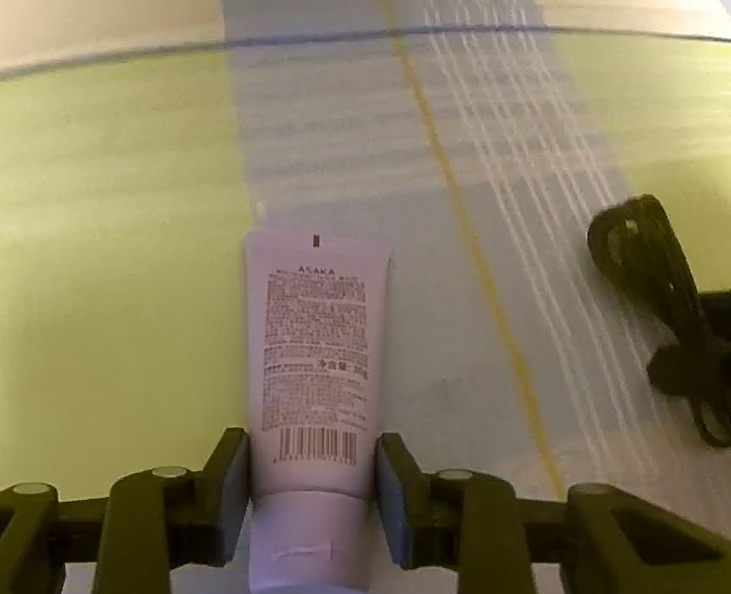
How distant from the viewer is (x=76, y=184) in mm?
197

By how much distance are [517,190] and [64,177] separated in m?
0.161

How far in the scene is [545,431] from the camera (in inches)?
7.43

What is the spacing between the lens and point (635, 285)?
20.0cm

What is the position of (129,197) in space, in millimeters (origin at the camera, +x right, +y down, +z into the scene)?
(-78, -33, 198)

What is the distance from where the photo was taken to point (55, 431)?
163 millimetres

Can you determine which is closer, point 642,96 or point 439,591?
point 439,591

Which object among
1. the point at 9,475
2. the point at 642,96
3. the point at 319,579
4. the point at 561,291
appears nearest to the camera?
the point at 319,579

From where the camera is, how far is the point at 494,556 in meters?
0.078

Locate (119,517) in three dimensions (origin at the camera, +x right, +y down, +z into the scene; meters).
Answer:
(-0.036, 0.033, 0.084)

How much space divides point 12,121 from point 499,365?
19.3cm

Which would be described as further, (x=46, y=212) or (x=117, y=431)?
(x=46, y=212)

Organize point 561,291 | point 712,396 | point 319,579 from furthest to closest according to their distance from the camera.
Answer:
1. point 561,291
2. point 712,396
3. point 319,579

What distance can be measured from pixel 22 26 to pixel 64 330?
0.143 m

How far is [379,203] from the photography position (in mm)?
214

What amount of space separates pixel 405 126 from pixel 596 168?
0.259ft

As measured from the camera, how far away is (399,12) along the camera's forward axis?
0.840 ft

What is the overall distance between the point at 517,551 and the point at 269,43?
0.215 m

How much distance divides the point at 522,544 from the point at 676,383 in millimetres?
130

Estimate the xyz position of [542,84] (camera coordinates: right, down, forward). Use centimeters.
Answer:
(7.6, -9.0, 25.3)

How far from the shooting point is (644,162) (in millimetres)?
246

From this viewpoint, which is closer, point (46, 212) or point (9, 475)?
point (9, 475)

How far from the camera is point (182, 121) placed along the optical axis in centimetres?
21.4
